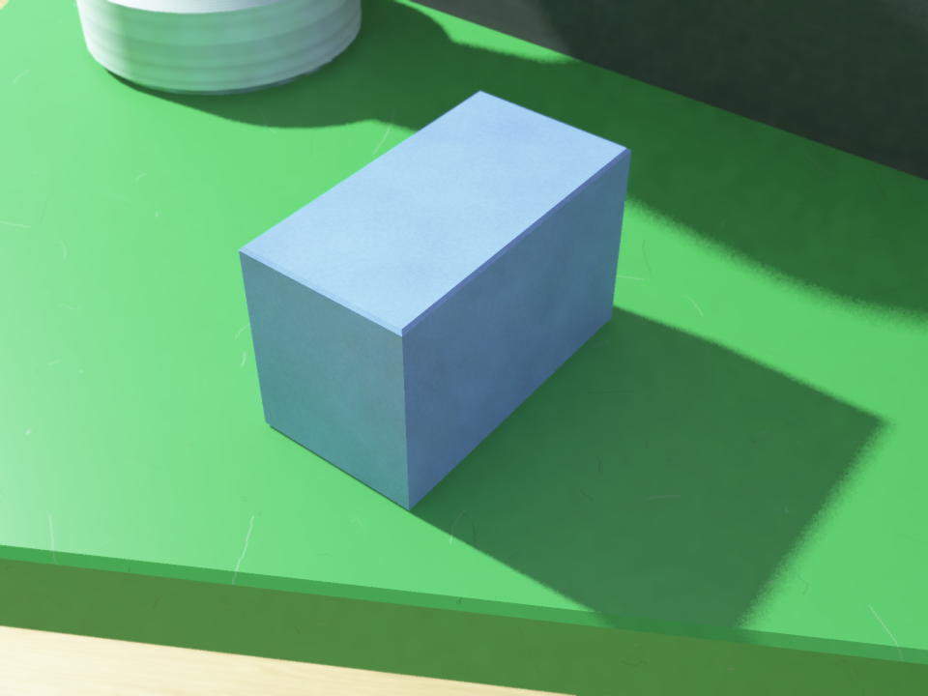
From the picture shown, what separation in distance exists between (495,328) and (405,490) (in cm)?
4.0

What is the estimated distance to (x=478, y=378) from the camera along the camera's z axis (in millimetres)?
253

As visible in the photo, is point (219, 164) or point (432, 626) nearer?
point (432, 626)

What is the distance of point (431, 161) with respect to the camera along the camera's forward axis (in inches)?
10.31

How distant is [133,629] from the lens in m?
0.257

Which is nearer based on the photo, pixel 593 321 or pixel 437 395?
pixel 437 395

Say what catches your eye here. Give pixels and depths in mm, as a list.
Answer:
- block (435, 291): 227 mm

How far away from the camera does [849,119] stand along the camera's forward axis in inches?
13.98

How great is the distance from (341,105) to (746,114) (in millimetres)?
132

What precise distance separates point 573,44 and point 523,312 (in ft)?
0.582

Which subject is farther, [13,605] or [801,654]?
[13,605]

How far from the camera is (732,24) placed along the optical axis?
362 millimetres

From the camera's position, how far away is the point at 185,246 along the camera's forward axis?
0.324 metres

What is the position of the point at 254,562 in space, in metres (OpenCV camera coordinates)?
(-0.044, 0.045, 0.243)

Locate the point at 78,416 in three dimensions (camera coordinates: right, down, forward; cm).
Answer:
(-9.1, 1.6, 27.4)

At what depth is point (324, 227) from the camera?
24.3cm

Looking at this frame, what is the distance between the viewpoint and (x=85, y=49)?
0.409 meters

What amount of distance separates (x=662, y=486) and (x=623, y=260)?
3.24 inches
